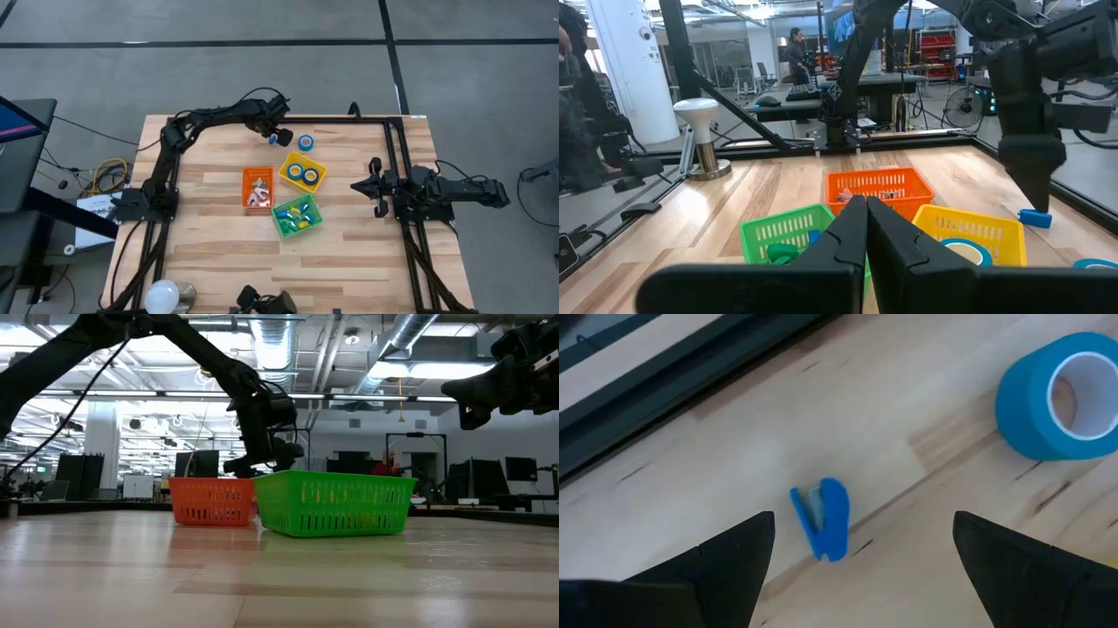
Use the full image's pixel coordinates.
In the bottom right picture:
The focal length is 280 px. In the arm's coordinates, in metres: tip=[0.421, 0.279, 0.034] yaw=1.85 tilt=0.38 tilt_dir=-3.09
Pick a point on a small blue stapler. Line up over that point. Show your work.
Small blue stapler: at (826, 519)
Where the gripper would land: (853, 511)
Gap right in the picture: about -0.015 m
Gap up in the picture: about -0.002 m
Picture right, in the arm's axes = (cos(yaw), sin(yaw)) = (cos(1.85), sin(1.85)) = (-0.276, 0.961)
Picture up, in the arm's axes = (-sin(yaw), cos(yaw)) = (-0.961, -0.276)
Move = gap right * picture right + gap up * picture up = -0.015 * (-0.276, 0.961) + (-0.002) * (-0.961, -0.276) = (0.006, -0.014) m
Target = tip + move = (0.421, 0.279) + (0.006, -0.014) = (0.427, 0.265) m
Length of the move = sqrt(0.006^2 + (-0.014)^2) = 0.015 m
Lined up before the move (within 0.02 m)? 0.015 < 0.02, so yes
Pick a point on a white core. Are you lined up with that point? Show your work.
White core: at (1064, 398)
Where the gripper would land: (853, 511)
Gap right in the picture: about 0.121 m
Gap up in the picture: about 0.062 m
Picture right, in the arm's axes = (cos(yaw), sin(yaw)) = (cos(1.85), sin(1.85)) = (-0.276, 0.961)
Picture up, in the arm's axes = (-sin(yaw), cos(yaw)) = (-0.961, -0.276)
Move = gap right * picture right + gap up * picture up = 0.121 * (-0.276, 0.961) + 0.062 * (-0.961, -0.276) = (-0.093, 0.099) m
Target = tip + move = (0.421, 0.279) + (-0.093, 0.099) = (0.328, 0.378) m
Length of the move = sqrt((-0.093)^2 + 0.099^2) = 0.136 m
Lined up (within 0.02 m)? 0.136 >= 0.02, so no
